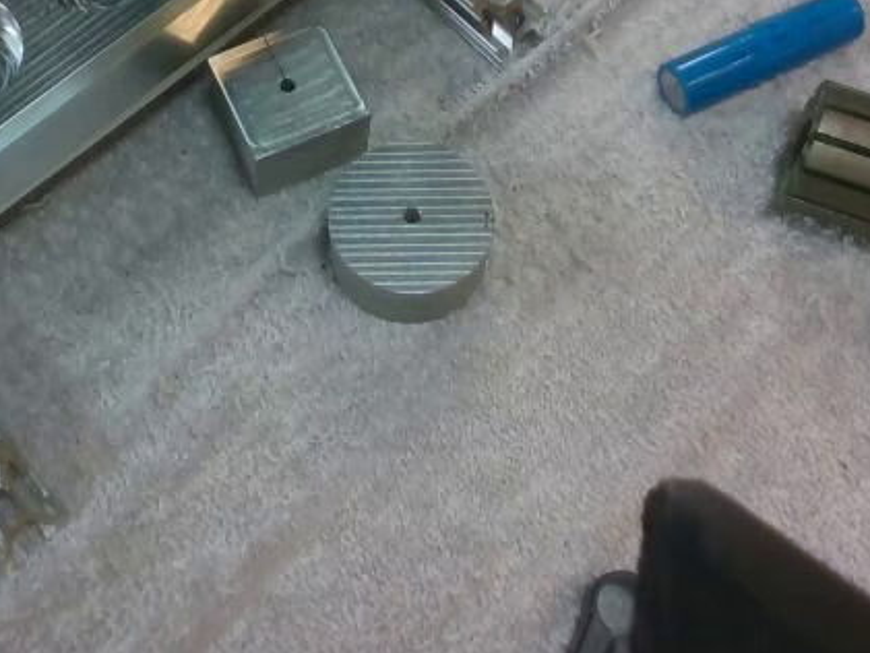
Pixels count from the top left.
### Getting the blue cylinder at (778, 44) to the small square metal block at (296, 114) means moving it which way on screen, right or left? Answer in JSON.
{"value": "left"}

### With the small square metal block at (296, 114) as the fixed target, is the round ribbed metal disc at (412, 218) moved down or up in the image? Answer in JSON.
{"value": "up"}

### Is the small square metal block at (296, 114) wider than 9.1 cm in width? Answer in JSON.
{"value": false}

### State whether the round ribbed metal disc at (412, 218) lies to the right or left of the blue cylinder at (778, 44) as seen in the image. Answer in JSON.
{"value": "left"}

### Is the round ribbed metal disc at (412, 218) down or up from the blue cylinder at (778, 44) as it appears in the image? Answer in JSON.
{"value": "down"}

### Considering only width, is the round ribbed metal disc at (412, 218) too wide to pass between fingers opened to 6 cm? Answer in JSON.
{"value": false}

